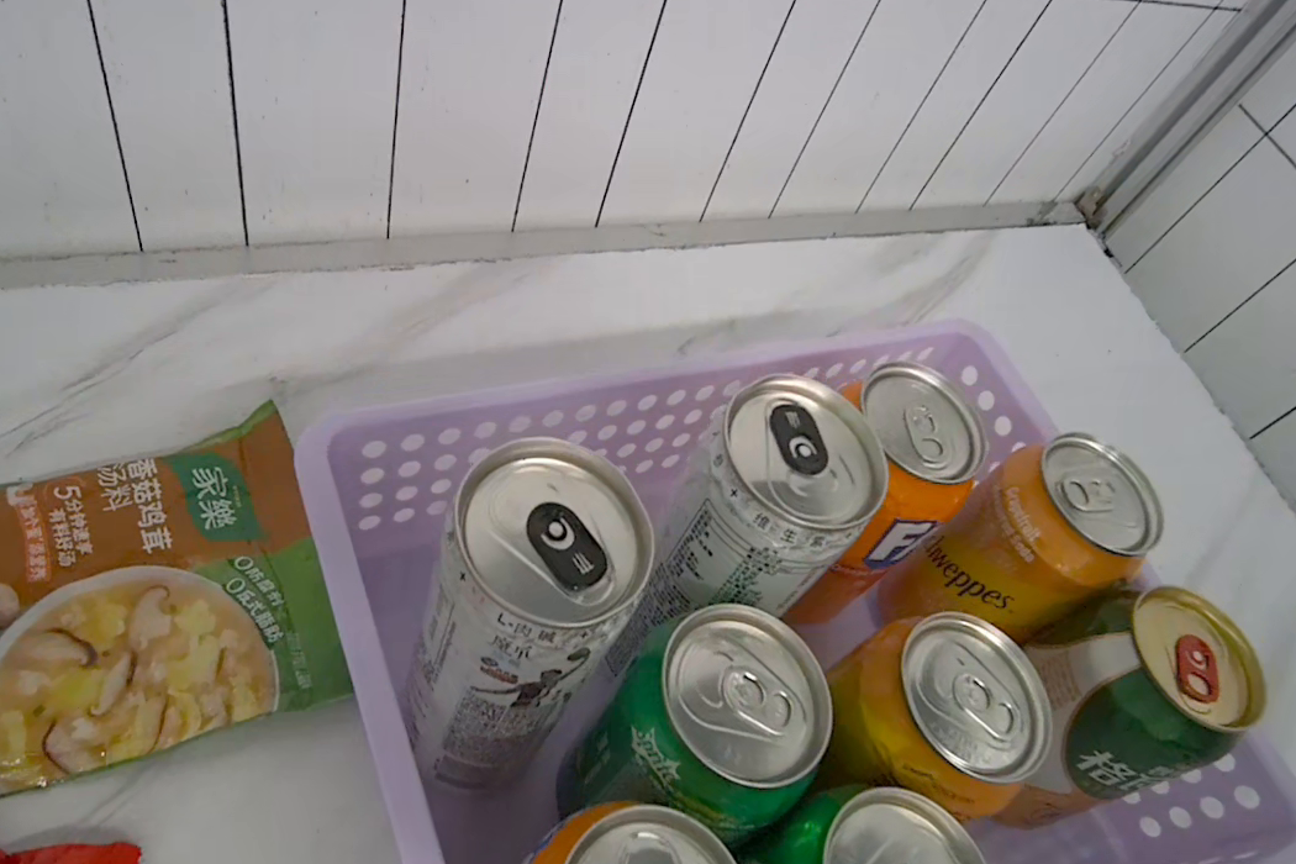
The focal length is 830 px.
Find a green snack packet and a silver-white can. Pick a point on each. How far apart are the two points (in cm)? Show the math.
Green snack packet: pixel (111, 598), depth: about 31.2 cm
Silver-white can: pixel (548, 531), depth: about 21.7 cm
Gap in the image plane: about 16.5 cm
Depth gap = 31.2 - 21.7 = 9.5 cm
Total distance = sqrt(gap in the image plane^2 + depth gap^2) = sqrt(16.5^2 + 9.5^2) = 19.0 cm
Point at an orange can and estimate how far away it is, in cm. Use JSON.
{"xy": [1058, 526], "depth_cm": 30.5}
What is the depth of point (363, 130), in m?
0.42
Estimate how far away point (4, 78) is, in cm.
34.4
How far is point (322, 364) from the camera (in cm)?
40.3
